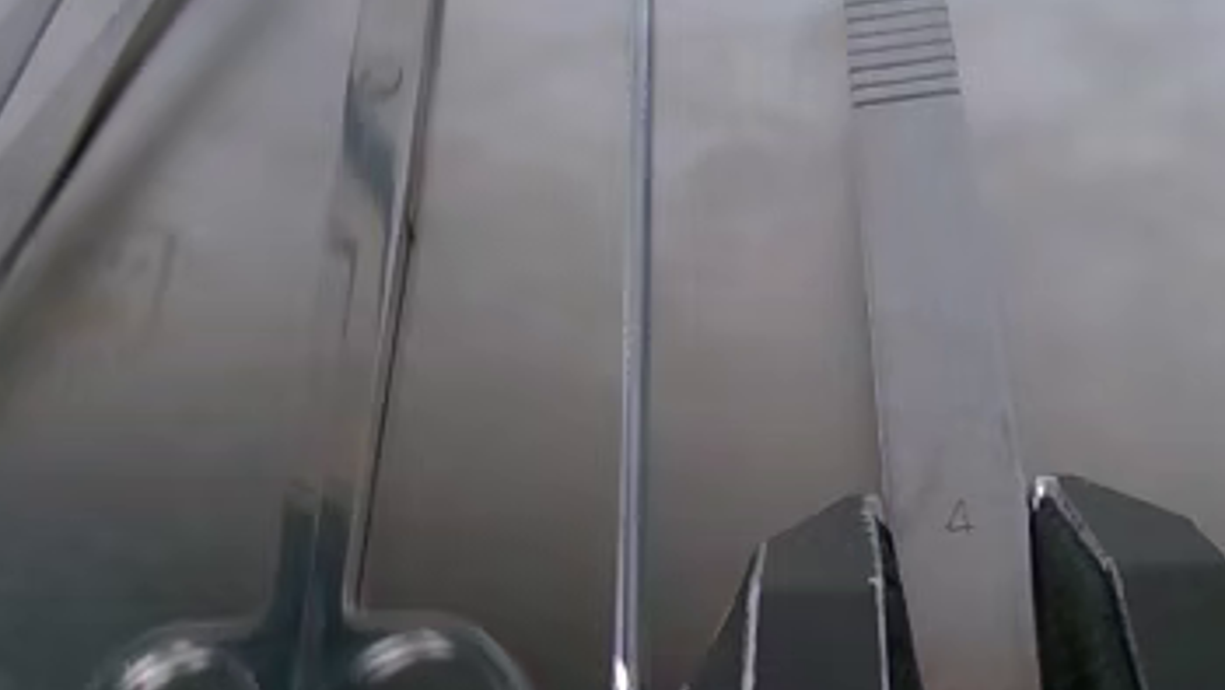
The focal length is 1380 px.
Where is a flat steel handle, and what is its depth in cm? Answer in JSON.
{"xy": [915, 145], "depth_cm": 12.0}
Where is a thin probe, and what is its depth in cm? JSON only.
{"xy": [635, 250], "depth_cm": 13.5}
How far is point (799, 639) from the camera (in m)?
0.076
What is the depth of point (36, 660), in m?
0.121
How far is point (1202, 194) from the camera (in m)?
0.134
